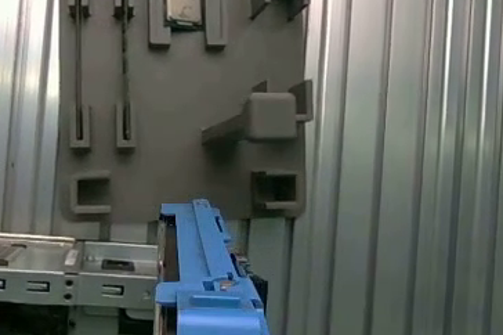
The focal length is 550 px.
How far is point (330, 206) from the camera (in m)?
0.486
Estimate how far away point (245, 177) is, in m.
0.465
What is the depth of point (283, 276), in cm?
47.8
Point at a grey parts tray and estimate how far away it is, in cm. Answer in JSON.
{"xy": [185, 101], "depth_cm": 45.7}
